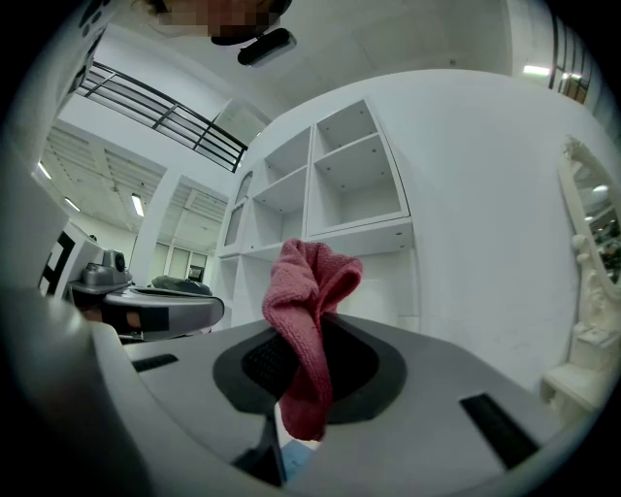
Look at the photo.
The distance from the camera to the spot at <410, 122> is 55.2 cm.
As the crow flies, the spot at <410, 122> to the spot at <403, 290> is 83.7 cm.
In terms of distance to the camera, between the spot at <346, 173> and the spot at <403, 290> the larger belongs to the spot at <346, 173>.
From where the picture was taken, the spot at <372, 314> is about 31.1 cm away.
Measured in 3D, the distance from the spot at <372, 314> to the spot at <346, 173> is 51.3 cm.
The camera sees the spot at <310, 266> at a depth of 12.1 cm.
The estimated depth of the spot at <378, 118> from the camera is 38.7 cm.
